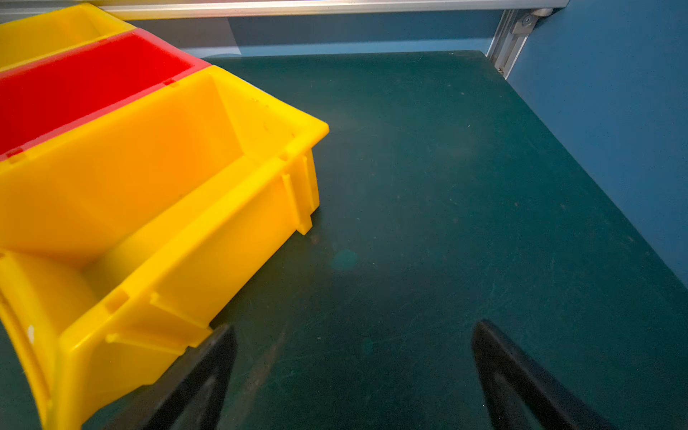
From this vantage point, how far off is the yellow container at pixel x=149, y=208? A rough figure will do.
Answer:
7 in, roughly.
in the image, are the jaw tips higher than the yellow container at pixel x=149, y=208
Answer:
No.
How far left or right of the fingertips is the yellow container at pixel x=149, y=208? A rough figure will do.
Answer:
6 in left.
